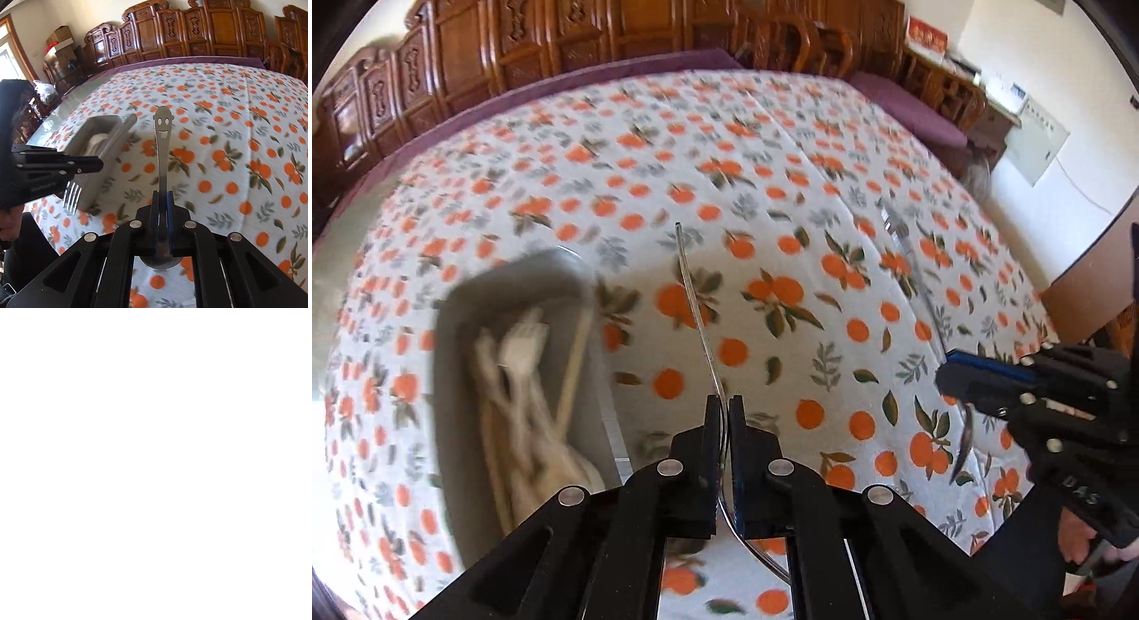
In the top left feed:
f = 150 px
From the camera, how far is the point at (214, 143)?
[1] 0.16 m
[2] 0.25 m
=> [2]
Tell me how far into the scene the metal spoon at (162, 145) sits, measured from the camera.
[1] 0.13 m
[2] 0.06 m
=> [1]
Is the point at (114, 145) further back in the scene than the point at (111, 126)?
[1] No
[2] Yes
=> [1]
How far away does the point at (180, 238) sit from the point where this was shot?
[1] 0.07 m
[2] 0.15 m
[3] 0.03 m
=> [1]
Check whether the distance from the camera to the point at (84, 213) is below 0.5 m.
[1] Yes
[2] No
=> [1]
